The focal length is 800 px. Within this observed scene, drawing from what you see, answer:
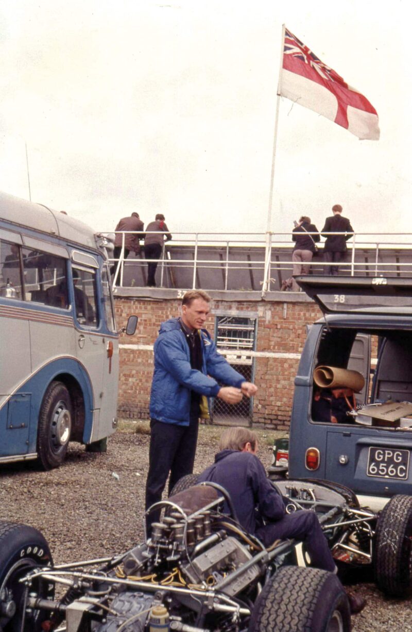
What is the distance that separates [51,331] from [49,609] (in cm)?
617

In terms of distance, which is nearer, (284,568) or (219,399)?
(284,568)

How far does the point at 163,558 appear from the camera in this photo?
3.55m

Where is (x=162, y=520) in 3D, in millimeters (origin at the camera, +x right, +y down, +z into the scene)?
(-195, 926, 3641)

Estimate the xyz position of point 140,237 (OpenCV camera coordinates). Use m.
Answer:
(-1.59, -1.91, 19.67)

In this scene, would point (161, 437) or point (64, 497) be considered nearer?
point (161, 437)

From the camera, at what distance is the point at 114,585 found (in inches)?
135

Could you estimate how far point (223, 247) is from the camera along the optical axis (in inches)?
850

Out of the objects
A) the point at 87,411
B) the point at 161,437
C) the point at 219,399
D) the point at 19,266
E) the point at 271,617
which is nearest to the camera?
the point at 271,617

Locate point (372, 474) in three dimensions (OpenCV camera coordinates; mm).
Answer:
(1204, 1141, 5816)

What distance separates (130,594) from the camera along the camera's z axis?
3.38m

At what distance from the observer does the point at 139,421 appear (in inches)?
671

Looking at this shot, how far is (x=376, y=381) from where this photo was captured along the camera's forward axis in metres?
7.65

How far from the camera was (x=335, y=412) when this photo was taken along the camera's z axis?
6359mm

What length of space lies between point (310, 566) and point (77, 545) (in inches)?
99.3

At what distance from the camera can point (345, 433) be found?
234 inches

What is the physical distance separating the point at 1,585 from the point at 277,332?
13.2 m

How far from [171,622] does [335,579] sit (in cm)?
76

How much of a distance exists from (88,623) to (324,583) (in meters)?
0.99

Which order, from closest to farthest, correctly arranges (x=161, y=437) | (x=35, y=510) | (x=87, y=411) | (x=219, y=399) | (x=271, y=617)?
(x=271, y=617)
(x=161, y=437)
(x=35, y=510)
(x=87, y=411)
(x=219, y=399)

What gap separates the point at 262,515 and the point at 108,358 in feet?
23.7

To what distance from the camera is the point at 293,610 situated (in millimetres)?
3199

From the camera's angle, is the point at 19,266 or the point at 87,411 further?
the point at 87,411
